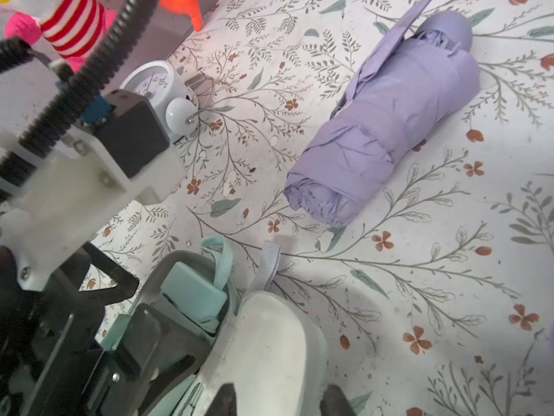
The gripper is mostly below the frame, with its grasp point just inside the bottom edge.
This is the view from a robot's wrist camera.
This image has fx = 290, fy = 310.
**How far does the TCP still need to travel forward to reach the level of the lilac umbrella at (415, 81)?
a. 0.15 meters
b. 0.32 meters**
a. 0.15 meters

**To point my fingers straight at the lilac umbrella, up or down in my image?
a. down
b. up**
b. up

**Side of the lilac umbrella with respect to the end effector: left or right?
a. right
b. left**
a. right

